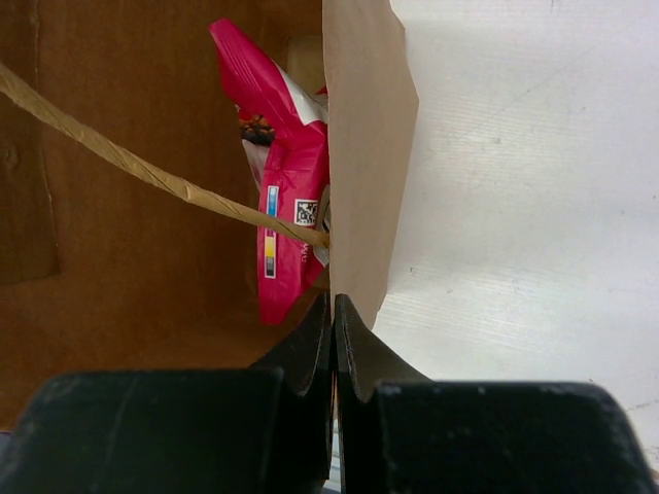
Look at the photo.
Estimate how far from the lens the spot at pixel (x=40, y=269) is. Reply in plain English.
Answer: The depth of the spot at pixel (x=40, y=269) is 18.8 centimetres.
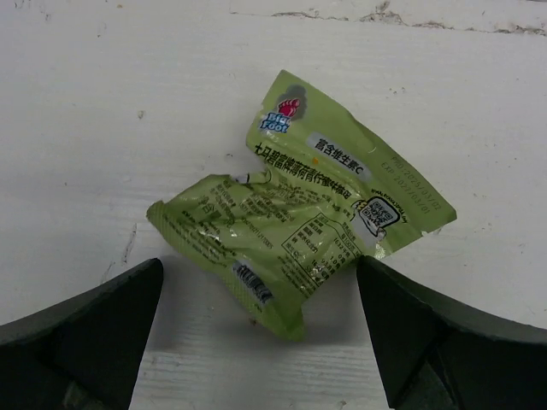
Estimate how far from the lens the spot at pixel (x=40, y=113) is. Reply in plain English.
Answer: The depth of the spot at pixel (x=40, y=113) is 15.1 centimetres.
